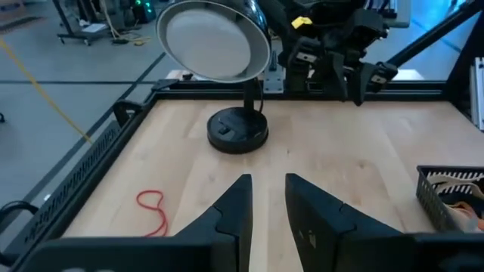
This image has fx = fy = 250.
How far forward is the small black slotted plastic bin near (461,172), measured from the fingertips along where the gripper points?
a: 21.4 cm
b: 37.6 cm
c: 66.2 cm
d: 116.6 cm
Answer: a
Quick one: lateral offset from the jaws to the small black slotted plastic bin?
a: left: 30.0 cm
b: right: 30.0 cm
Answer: b
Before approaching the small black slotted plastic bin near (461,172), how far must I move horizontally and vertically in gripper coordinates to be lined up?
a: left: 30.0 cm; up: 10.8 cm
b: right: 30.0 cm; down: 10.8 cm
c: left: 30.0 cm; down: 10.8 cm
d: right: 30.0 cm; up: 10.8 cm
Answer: b
